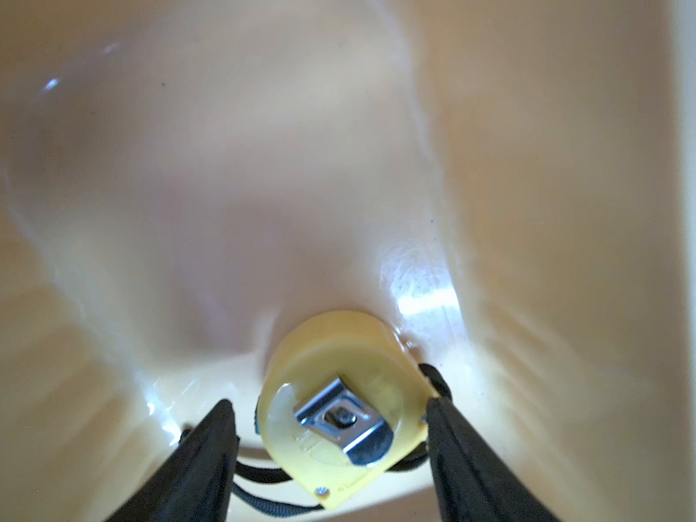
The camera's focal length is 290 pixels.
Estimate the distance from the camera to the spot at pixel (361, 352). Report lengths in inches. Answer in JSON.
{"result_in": 3.6}

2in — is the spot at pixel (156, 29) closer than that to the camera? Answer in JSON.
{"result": false}

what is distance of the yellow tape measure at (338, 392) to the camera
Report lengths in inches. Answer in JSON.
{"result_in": 3.6}

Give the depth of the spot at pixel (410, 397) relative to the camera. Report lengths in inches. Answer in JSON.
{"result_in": 3.7}

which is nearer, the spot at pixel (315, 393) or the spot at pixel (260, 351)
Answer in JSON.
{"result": "spot at pixel (315, 393)"}

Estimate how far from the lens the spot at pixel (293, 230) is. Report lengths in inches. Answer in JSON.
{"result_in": 3.9}

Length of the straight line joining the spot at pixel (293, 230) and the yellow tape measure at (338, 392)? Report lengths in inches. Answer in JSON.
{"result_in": 2.0}

